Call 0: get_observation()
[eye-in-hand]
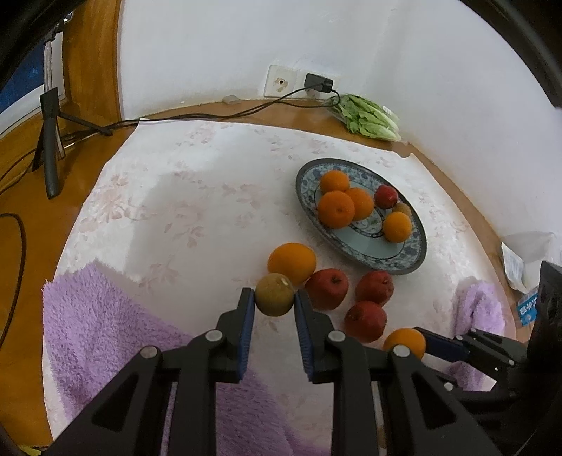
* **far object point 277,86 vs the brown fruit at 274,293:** Point 277,86.
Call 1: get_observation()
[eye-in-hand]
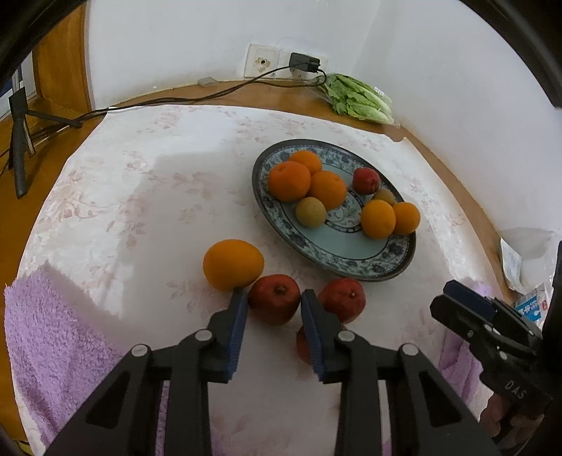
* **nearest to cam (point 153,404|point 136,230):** Point 153,404.
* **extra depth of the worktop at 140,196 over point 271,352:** 3.8 centimetres.
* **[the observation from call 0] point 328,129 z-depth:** 40.5 centimetres.
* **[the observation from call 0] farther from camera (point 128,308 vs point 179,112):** Point 179,112.
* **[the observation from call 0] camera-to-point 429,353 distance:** 12.3 centimetres.
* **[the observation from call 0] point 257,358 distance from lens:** 12.6 centimetres.
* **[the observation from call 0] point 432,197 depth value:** 32.9 centimetres.
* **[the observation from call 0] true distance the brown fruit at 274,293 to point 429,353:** 14.3 centimetres.
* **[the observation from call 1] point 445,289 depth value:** 14.2 centimetres.
